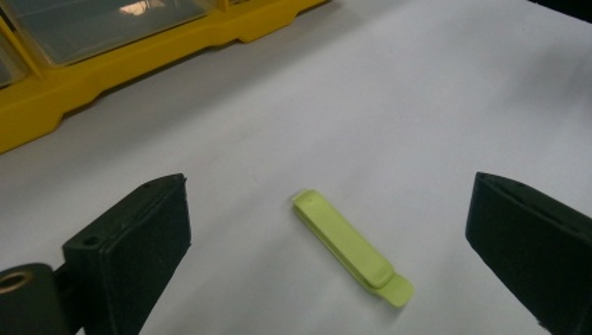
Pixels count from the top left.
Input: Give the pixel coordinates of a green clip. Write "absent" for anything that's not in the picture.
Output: x=352, y=247
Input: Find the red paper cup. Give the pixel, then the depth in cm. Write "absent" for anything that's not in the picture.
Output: absent
